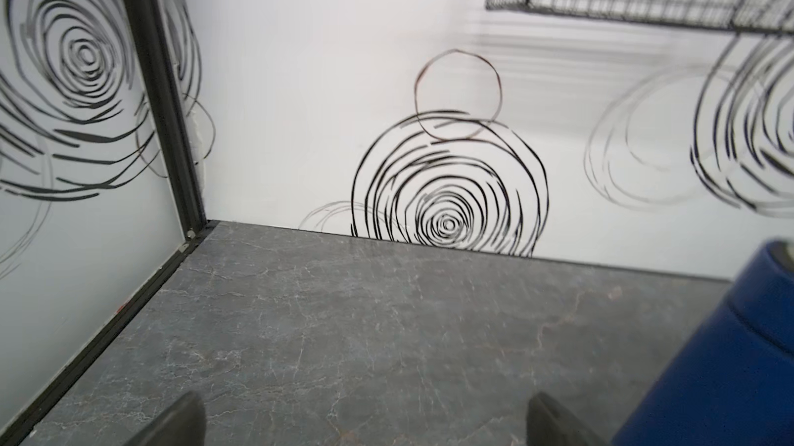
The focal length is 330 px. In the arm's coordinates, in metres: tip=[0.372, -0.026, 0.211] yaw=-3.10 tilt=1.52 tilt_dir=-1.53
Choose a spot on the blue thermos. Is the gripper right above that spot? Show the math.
Blue thermos: pixel (743, 386)
Going straight down, the gripper lands: below the image
Offset right in the image ~ 0.185 m
Offset up in the image ~ 0.041 m
Image right, in the arm's axes = (cos(yaw), sin(yaw)) = (cos(-3.10), sin(-3.10)) = (-0.999, -0.042)
Image up, in the arm's axes = (-sin(yaw), cos(yaw)) = (0.042, -0.999)
Move = offset right * image right + offset up * image up = 0.185 * (-0.999, -0.042) + 0.041 * (0.042, -0.999) = (-0.183, -0.049) m
New position = tip + move = (0.372, -0.026) + (-0.183, -0.049) = (0.189, -0.075) m
Length of the move = sqrt((-0.183)**2 + (-0.049)**2) = 0.189 m
Lined up (within 0.02 m)? 0.189 >= 0.02, so no
